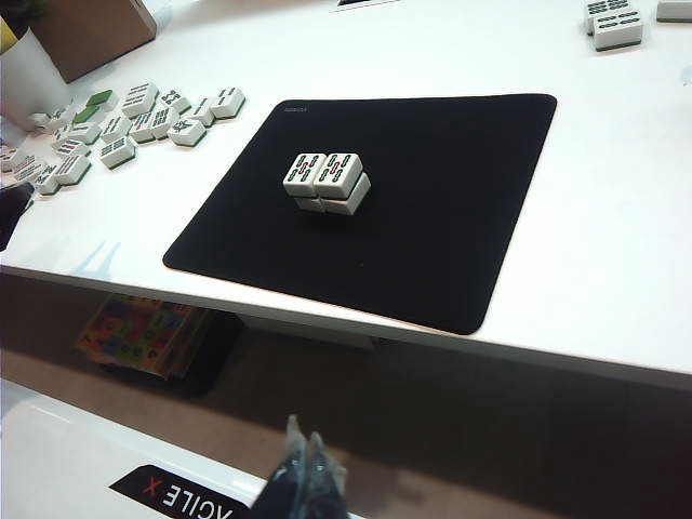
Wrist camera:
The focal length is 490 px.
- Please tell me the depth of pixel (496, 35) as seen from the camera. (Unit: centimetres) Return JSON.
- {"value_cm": 60.8}
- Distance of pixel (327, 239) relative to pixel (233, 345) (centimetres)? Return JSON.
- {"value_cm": 102.8}
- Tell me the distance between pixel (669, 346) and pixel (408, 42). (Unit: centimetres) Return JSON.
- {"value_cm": 51.0}
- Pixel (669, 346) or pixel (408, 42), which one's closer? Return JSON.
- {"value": "pixel (669, 346)"}
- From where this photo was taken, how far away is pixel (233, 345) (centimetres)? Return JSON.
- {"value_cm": 142.4}
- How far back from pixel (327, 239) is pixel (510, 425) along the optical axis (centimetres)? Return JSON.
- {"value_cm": 52.1}
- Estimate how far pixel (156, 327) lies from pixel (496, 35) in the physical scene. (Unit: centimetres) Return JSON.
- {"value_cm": 108.0}
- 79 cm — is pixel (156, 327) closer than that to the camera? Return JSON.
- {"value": false}
